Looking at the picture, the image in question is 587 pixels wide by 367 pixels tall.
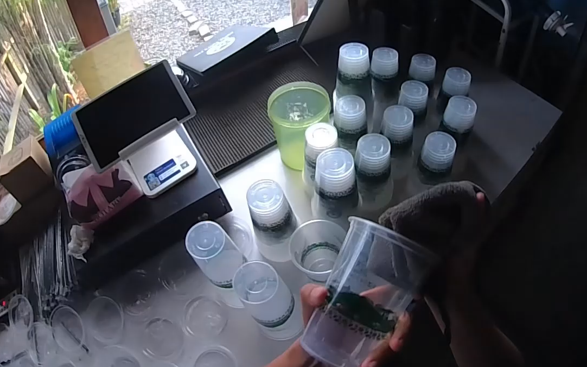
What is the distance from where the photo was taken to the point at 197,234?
0.441 metres

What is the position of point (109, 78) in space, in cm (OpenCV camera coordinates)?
(-41.9, -21.1, 63.8)

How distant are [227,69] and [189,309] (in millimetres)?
783

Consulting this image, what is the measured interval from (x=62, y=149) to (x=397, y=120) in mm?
700

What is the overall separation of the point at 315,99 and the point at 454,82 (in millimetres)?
303

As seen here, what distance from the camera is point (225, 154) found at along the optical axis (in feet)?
2.477

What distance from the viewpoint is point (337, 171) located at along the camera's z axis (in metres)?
0.495

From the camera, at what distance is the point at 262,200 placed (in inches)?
19.53

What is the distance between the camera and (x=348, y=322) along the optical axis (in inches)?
9.14

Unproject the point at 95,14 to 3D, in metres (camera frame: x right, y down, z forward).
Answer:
(-0.501, -0.374, 0.630)

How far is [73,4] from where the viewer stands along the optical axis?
0.592 metres

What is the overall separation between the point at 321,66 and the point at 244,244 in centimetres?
56.4

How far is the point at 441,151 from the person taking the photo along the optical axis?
54.1 cm

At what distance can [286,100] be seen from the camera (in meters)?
0.692

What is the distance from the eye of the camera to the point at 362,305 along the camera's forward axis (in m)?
0.234

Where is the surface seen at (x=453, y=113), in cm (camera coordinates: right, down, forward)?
(29.6, -12.4, 55.8)
